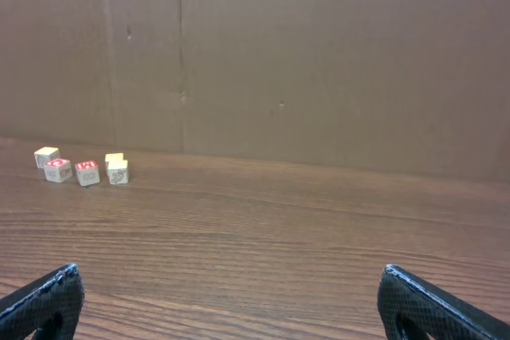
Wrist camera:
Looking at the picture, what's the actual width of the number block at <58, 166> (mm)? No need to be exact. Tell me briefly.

A grasp on the number block at <58, 166> requires a jaw opening of about 42 mm.

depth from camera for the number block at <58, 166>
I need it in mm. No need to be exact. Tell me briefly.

Looking through the camera, the number block at <58, 166> is about 503 mm away.

